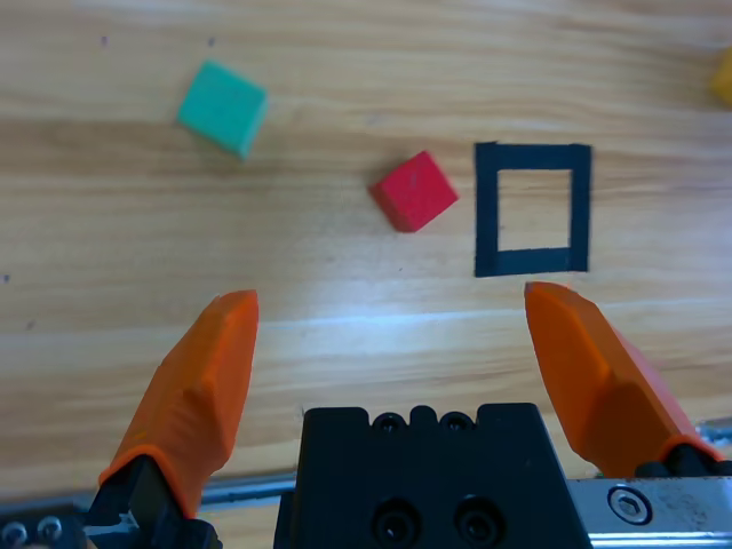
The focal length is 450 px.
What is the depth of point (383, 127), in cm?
33.0
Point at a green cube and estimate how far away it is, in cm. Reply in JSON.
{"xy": [224, 108], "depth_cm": 27.0}
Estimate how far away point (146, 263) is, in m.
0.307
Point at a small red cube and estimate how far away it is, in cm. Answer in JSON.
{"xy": [415, 193], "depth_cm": 29.5}
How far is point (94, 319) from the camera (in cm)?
30.4
